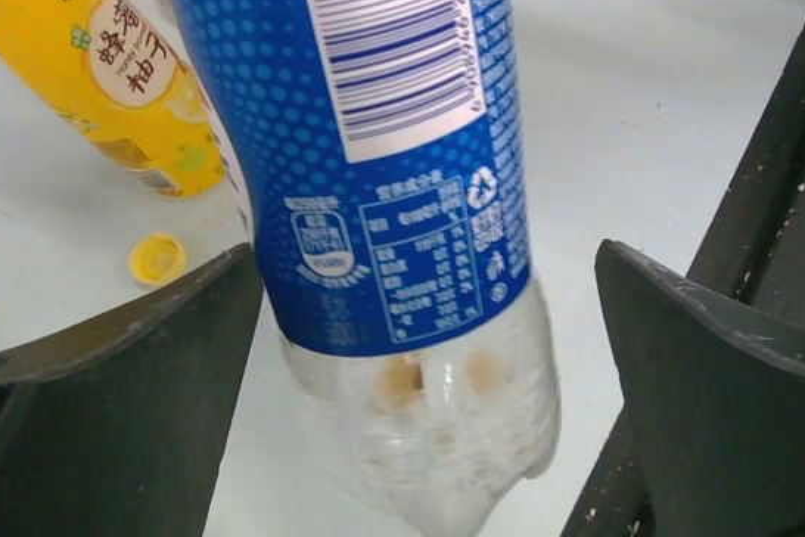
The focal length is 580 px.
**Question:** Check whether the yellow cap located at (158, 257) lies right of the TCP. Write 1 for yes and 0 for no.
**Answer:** 0

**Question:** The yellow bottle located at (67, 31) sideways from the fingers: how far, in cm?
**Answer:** left: 15.4 centimetres

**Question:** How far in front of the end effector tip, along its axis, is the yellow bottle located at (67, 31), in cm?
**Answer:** 12.4 centimetres

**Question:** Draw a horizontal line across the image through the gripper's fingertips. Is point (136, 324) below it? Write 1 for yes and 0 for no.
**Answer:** 1

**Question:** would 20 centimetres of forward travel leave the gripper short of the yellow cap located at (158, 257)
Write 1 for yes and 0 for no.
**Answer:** 0

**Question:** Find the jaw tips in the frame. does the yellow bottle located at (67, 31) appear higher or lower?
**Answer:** higher

